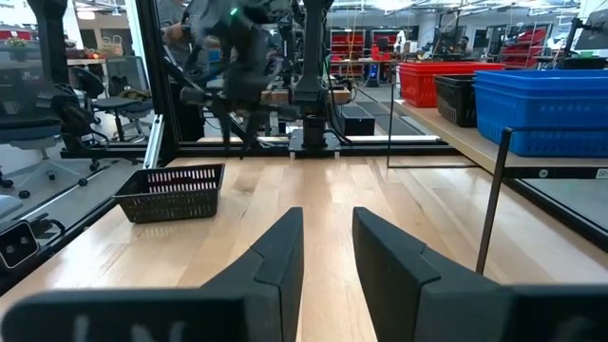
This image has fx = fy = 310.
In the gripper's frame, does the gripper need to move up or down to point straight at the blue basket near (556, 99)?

Up

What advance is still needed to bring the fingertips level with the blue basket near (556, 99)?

Approx. 0.178 m

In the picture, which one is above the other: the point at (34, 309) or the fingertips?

The fingertips

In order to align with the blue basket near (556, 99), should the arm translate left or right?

Right

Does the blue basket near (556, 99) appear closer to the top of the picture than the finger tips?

Yes

